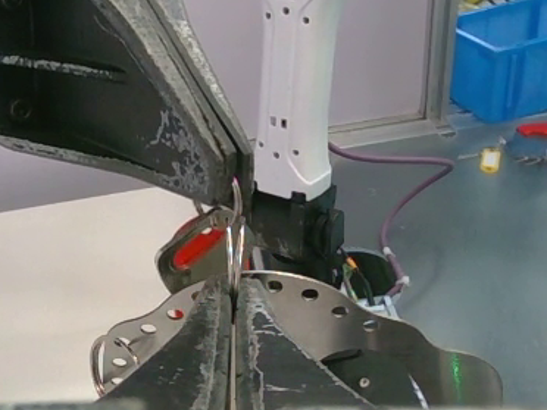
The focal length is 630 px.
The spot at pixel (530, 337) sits 60.6 centimeters from the camera.
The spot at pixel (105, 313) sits 67.6 centimeters from the camera.
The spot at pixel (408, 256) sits 70.8 centimeters from the camera.
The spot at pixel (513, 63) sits 84.1 centimeters from the camera.
